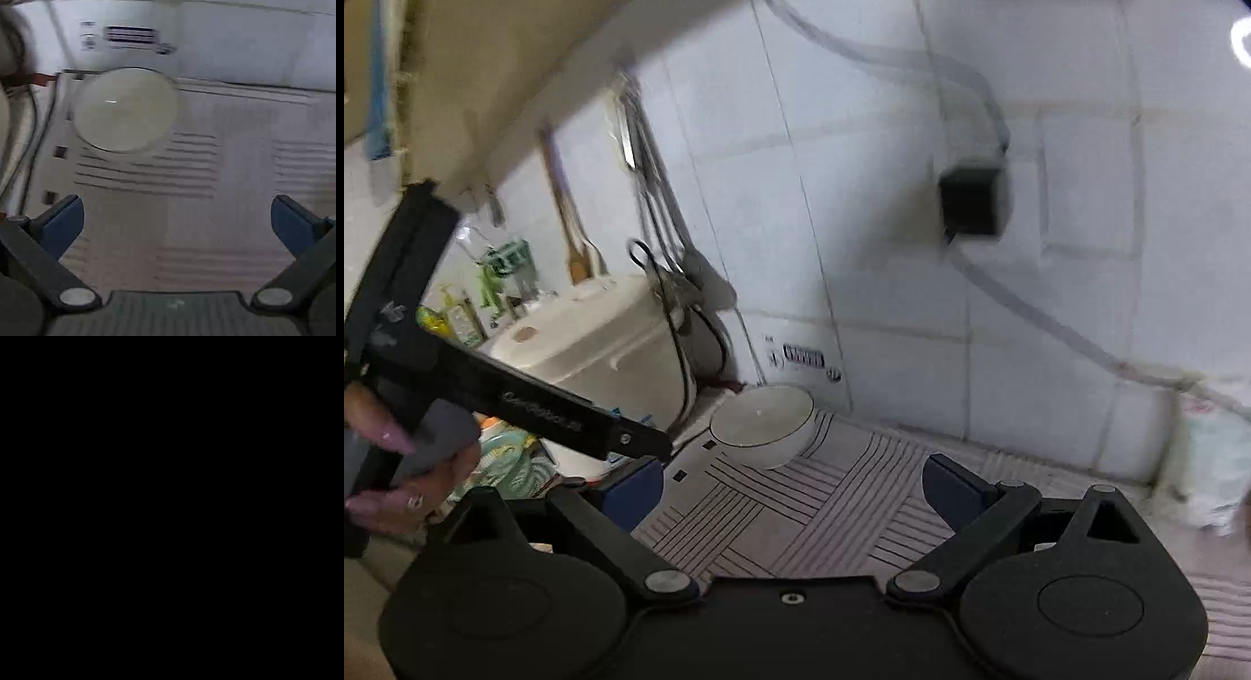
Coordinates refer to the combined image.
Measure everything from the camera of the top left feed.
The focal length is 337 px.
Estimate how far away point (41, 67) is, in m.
0.416
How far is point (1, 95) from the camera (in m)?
0.341
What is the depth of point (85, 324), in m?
0.053
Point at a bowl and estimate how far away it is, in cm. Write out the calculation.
Location: (125, 109)
Opposite edges: (70, 110), (179, 110)
Size in the image = 179 - 70 = 109 px
True size ≈ 13.2 cm
Distance = focal length × true size / size in the image = 337 × 13.2 / 109 = 40.8 cm
